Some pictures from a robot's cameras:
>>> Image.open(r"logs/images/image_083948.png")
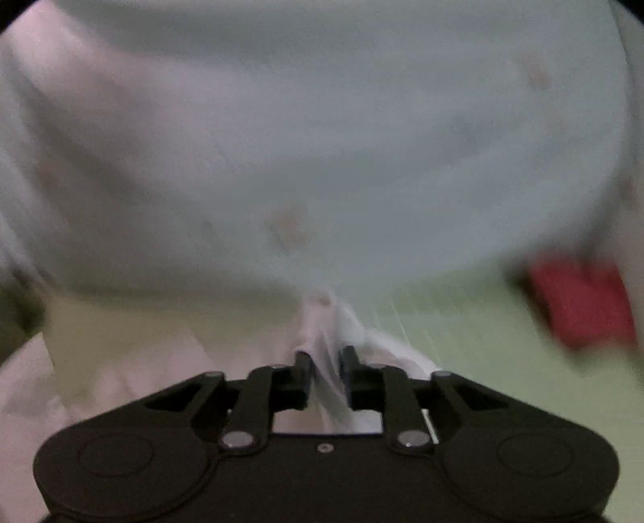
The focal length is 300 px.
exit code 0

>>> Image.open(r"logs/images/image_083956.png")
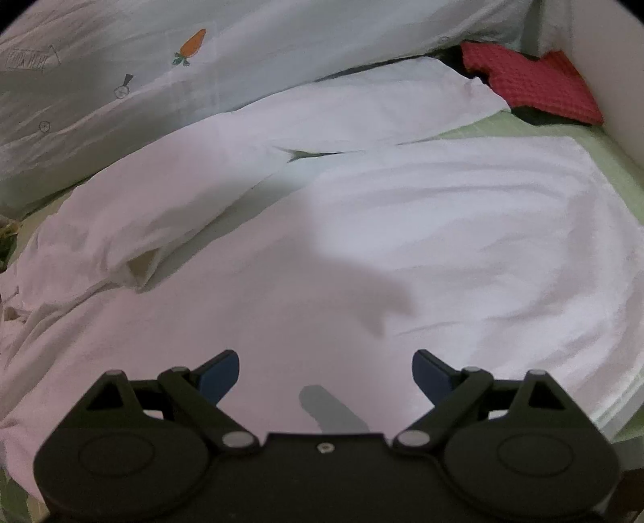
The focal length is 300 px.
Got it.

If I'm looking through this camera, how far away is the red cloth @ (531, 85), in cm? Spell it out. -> thirty-four centimetres
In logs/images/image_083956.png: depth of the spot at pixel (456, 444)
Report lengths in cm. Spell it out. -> five centimetres
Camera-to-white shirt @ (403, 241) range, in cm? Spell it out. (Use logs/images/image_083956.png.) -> twenty-five centimetres
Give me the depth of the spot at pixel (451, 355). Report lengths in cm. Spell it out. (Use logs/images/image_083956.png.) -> nineteen centimetres
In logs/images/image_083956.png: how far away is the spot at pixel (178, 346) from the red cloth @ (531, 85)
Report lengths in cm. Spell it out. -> sixty-one centimetres
